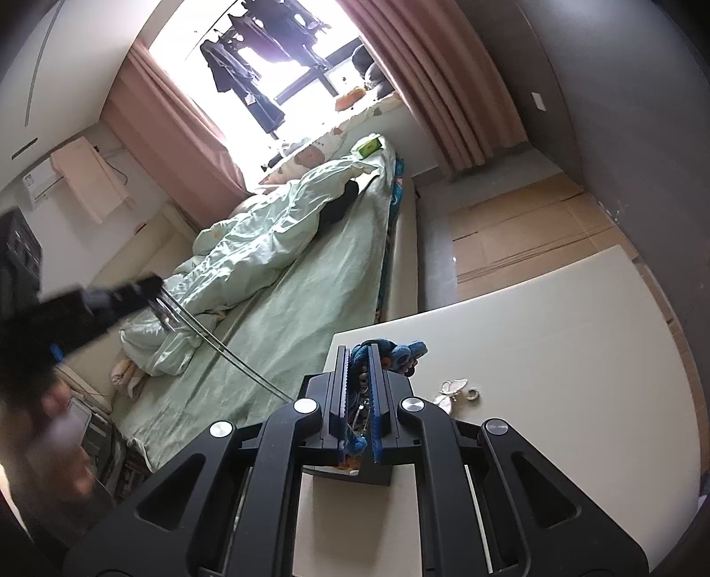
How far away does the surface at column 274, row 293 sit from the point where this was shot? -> 70.7 centimeters
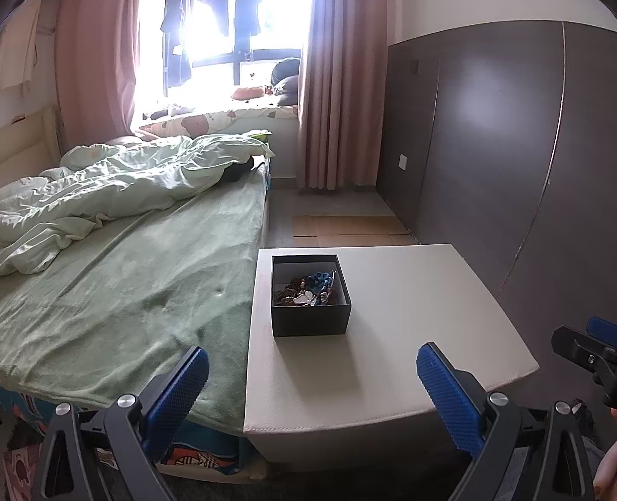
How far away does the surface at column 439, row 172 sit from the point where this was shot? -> 112.0 centimeters
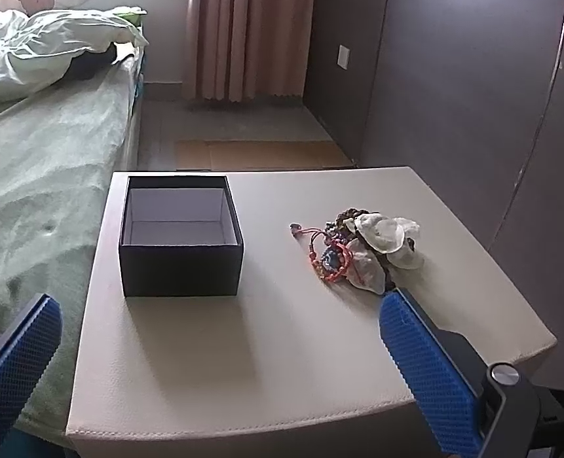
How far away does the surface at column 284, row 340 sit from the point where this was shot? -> 33.1 centimeters
